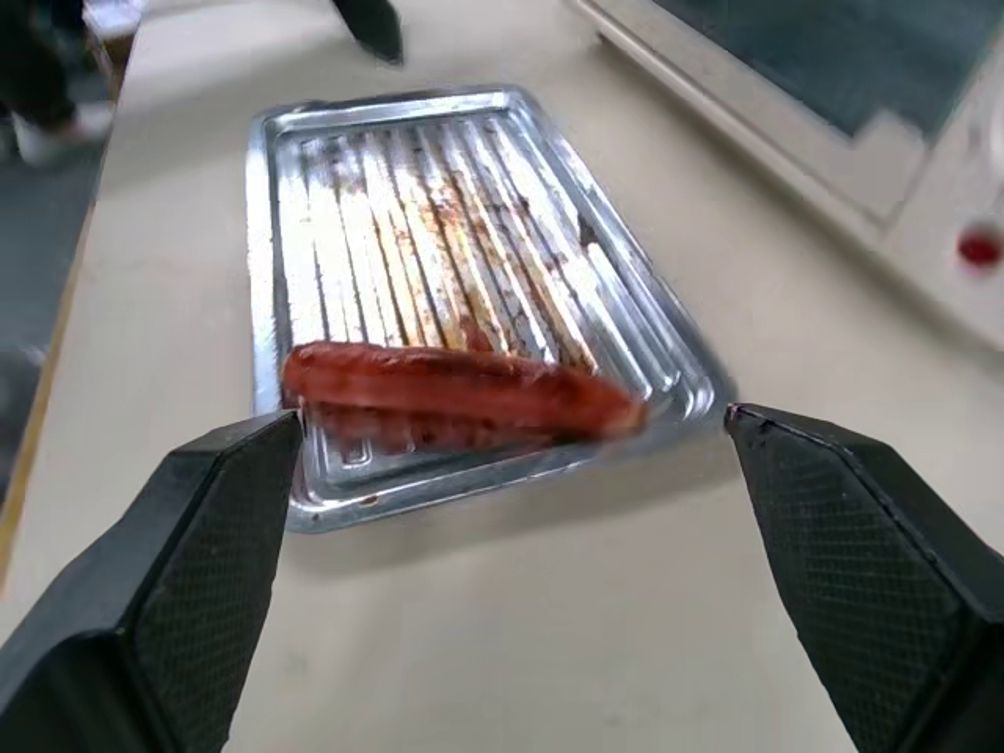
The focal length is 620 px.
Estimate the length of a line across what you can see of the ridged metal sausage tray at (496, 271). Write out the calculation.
True size ≈ 15.3 cm
Endpoints: (253, 331), (633, 238)
Apparent size = √((633 - 253)² + (331 - 238)²) = 391 px
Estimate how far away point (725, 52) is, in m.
0.26
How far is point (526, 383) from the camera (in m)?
0.17
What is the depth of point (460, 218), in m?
0.27
